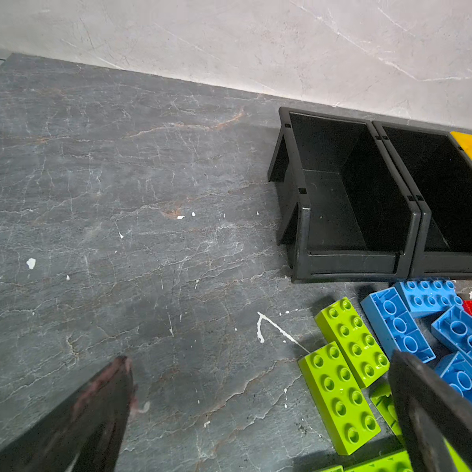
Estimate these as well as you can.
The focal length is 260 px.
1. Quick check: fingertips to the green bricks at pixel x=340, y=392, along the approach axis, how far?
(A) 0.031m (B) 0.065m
B
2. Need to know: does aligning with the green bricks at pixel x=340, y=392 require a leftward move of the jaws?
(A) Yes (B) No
B
